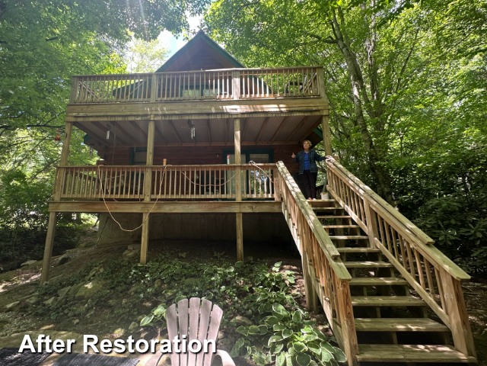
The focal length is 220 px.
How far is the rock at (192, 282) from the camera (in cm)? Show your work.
Opposite edges: (184, 283), (199, 281)
True size ~ 35.2 cm
Apparent size = sqrt((199 - 184)**2 + (283 - 281)**2) = 15 px
Distance from the camera = focal length * true size / apparent size = 220 * 35.2 / 15 = 516.3 cm
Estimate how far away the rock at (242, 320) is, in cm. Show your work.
Opposite edges: (230, 320), (251, 321)
True size ~ 35.4 cm
Apparent size = sqrt((251 - 230)**2 + (321 - 320)**2) = 21 px
Distance from the camera = focal length * true size / apparent size = 220 * 35.4 / 21 = 370.9 cm
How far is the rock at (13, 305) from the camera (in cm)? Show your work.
Opposite edges: (4, 308), (19, 302)
True size ~ 37.4 cm
Apparent size = sqrt((19 - 4)**2 + (308 - 302)**2) = 16 px
Distance from the camera = focal length * true size / apparent size = 220 * 37.4 / 16 = 514.2 cm
